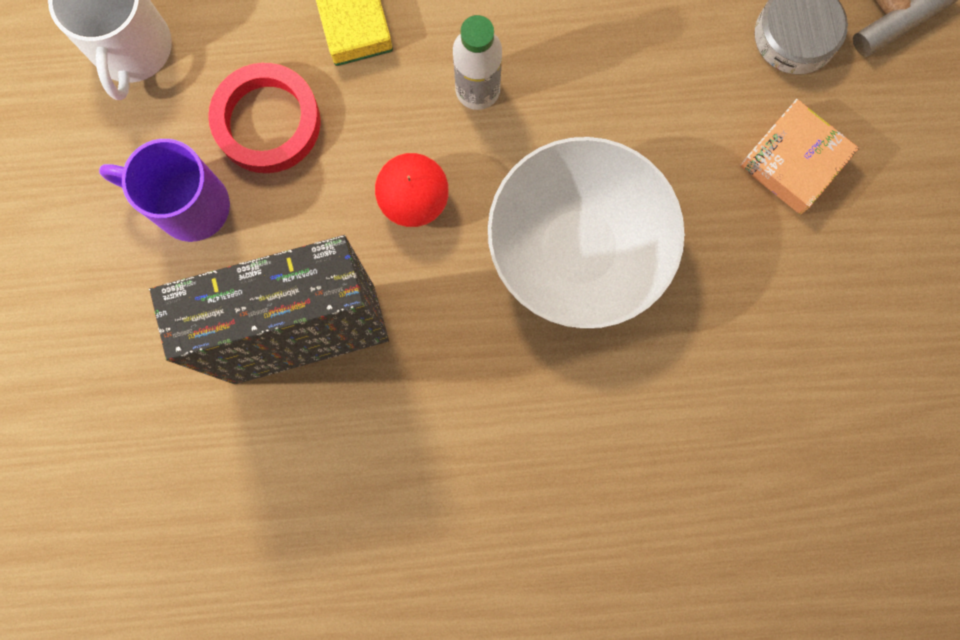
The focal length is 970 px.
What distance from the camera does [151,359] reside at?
940 mm

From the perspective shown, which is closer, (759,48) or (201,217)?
(201,217)

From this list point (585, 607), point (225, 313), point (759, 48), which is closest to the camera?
point (225, 313)

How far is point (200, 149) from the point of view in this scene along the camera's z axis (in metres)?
0.973

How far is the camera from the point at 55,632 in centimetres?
90.0

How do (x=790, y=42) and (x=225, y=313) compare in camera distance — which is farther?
(x=790, y=42)

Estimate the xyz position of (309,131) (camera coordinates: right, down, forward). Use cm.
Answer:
(-16.8, -18.5, 95.0)

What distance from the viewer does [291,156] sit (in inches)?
37.25

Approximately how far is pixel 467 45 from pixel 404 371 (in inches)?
12.23

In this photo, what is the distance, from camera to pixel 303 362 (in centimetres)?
92.0

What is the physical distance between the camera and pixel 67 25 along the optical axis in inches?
36.36

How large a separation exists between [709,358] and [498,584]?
0.296 metres

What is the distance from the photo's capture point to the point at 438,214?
0.928 m

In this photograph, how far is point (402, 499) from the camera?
91.9cm

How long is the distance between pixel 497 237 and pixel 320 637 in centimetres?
40.8

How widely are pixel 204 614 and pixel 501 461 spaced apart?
31.2 cm

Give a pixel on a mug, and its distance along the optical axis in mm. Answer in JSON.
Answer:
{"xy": [119, 48], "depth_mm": 913}

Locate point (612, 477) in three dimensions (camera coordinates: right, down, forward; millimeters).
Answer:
(126, 150, 922)
